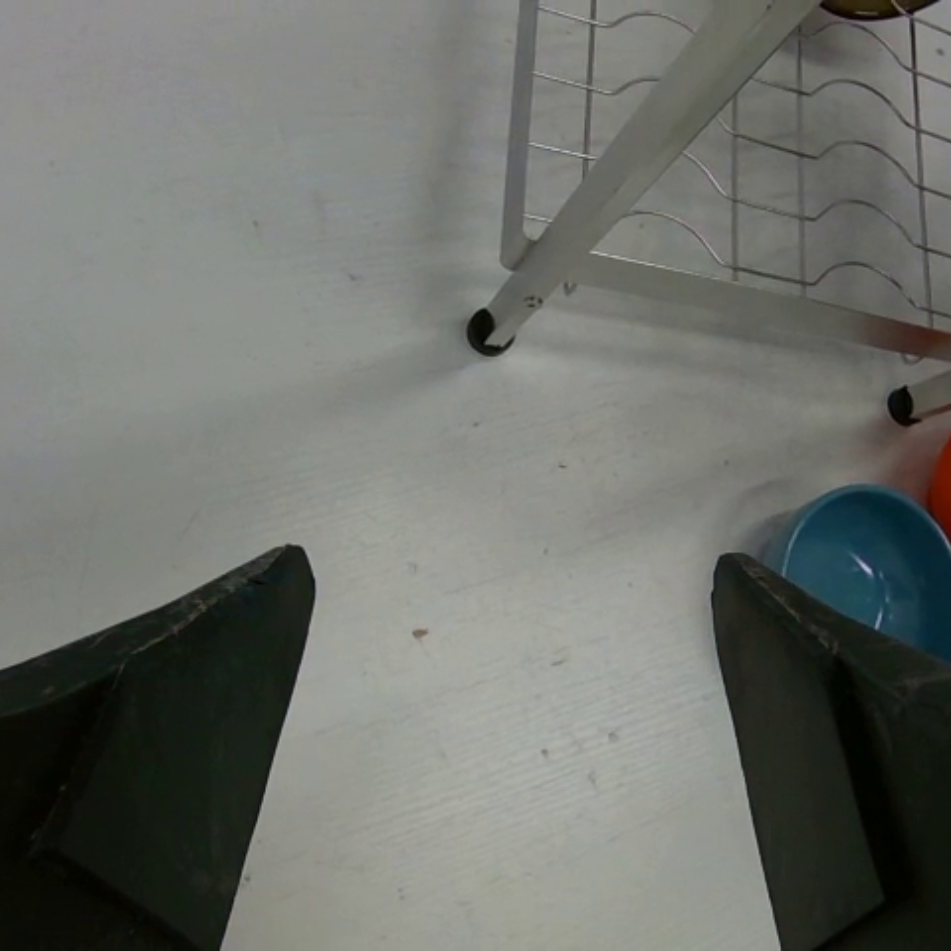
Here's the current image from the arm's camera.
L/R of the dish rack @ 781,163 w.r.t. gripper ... right
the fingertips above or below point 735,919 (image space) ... above
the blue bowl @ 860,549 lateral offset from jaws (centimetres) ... 18.1 right
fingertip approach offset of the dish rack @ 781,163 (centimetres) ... 36.3
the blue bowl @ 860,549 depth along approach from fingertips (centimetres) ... 15.9
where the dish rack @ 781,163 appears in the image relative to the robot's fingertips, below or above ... above
